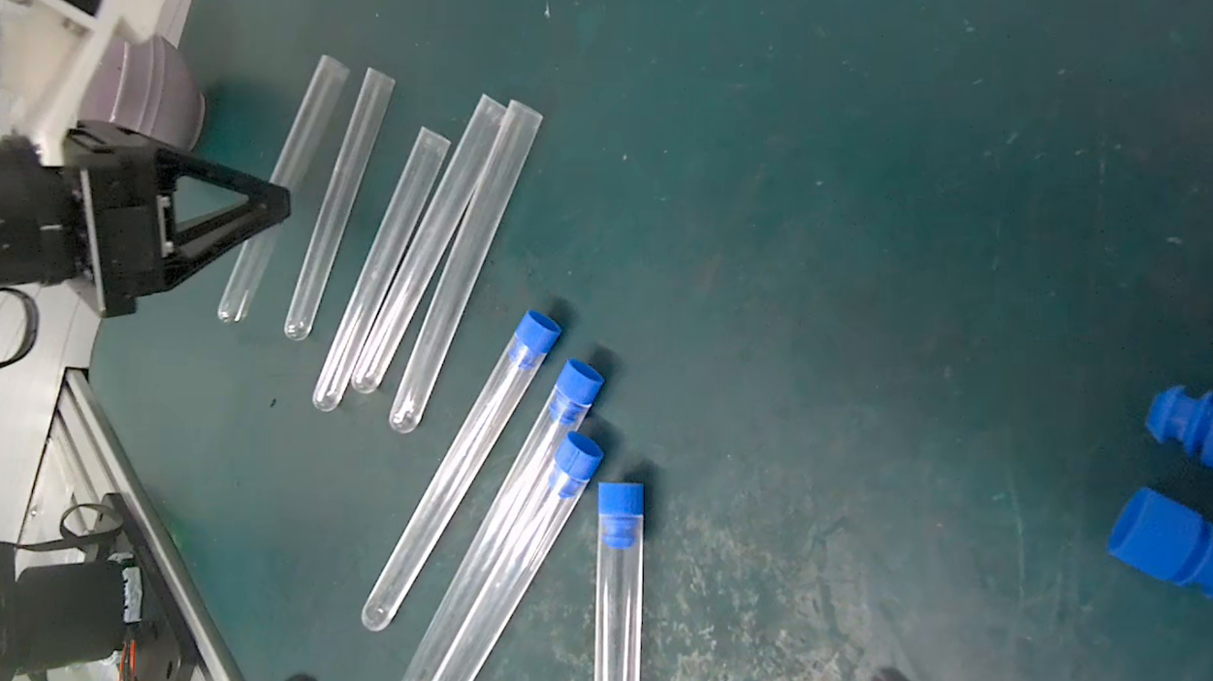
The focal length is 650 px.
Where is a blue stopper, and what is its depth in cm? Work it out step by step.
Pixel: (1165, 541)
Edge pixels: (1168, 582), (1200, 516)
Apparent size = sqrt((1200 - 1168)**2 + (582 - 516)**2) = 73 px
Physical size ~ 1.4 cm
Depth = focal length * physical size / apparent size = 650 * 1.4 / 73 = 12.5 cm
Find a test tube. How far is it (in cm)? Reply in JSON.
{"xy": [537, 330], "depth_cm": 25.9}
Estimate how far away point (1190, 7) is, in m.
0.157
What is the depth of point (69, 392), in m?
0.642
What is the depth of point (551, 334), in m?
0.259
